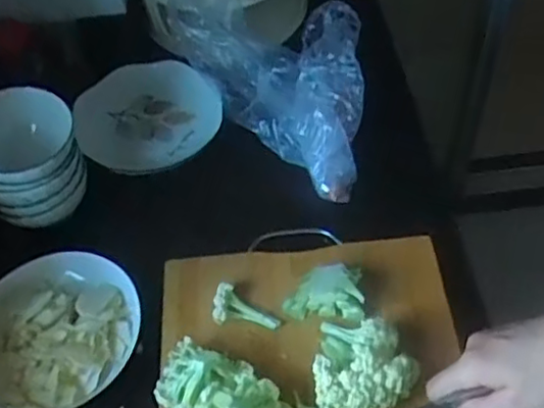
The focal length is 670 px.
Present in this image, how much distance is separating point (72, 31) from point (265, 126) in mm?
286

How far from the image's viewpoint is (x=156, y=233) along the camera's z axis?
98.7 centimetres

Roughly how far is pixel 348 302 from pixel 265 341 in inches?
3.53

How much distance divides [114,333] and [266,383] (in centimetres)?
17.6

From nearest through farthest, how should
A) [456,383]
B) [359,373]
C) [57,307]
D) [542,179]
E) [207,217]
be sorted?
[456,383] → [359,373] → [57,307] → [207,217] → [542,179]

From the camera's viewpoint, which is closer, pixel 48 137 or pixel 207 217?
pixel 48 137

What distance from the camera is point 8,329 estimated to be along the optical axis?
2.219 ft

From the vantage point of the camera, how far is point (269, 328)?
2.168 ft

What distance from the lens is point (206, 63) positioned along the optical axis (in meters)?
0.828

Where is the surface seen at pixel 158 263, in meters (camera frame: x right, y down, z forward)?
(-0.172, 0.090, 1.019)

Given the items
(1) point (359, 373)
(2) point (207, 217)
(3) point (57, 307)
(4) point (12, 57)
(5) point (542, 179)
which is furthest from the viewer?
(5) point (542, 179)

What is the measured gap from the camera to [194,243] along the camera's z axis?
994 millimetres

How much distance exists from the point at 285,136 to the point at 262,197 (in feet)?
0.556

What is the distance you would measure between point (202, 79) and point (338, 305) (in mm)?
350

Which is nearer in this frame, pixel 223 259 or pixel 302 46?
pixel 223 259

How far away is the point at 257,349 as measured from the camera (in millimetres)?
659

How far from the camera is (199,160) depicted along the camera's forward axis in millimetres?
899

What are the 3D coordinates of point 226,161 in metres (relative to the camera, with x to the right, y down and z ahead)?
(-0.061, -0.057, 0.890)

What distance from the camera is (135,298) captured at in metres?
0.686

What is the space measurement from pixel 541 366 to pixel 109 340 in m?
0.399

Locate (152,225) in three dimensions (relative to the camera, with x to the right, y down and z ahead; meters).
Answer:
(-0.174, 0.032, 0.979)

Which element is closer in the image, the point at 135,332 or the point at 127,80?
the point at 135,332

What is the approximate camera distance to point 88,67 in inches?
34.44
